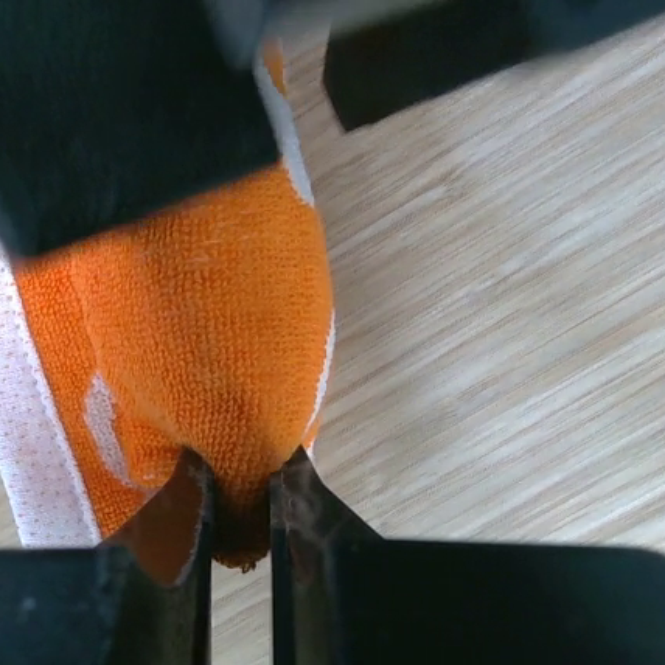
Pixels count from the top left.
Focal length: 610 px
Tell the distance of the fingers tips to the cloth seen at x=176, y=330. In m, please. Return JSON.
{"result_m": 0.048}
